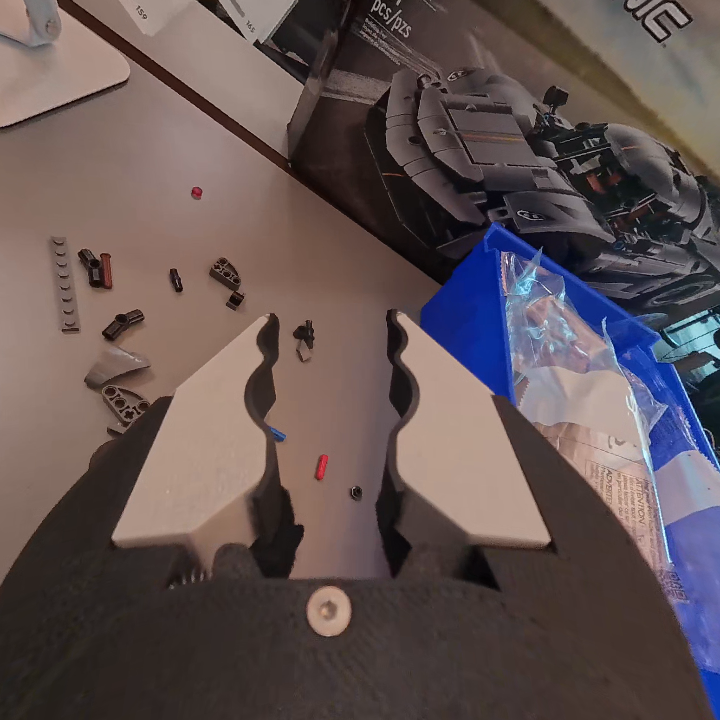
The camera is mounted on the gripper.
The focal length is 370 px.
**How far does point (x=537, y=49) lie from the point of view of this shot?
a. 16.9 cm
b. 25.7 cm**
b

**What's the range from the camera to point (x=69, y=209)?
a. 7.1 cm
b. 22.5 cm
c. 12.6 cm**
b

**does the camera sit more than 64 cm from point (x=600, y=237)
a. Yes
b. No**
b

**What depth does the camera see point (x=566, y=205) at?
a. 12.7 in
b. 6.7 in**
a

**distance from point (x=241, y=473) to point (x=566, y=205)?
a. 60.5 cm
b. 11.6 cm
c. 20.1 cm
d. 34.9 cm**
d

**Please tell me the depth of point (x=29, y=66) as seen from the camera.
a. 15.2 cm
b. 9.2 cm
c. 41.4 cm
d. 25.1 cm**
d

